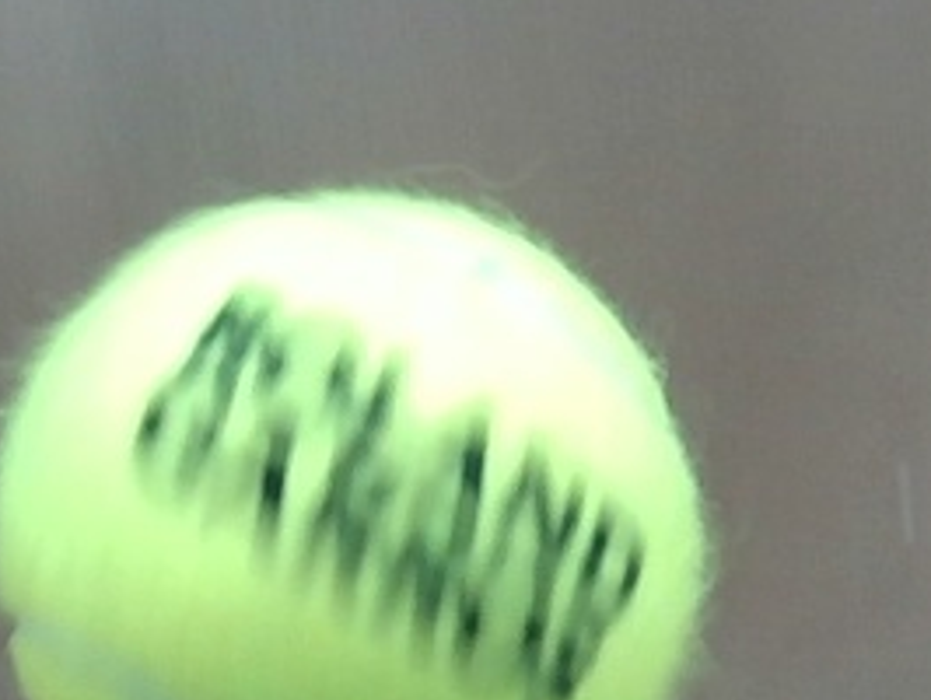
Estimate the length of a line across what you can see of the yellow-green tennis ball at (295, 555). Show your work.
True size ≈ 6.7 cm
Opposite edges: (10, 638), (679, 444)
Apparent size = √((679 − 10)² + (638 − 444)²) = 697 px
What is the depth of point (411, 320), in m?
0.123
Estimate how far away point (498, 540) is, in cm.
12.0
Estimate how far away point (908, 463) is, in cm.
17.5
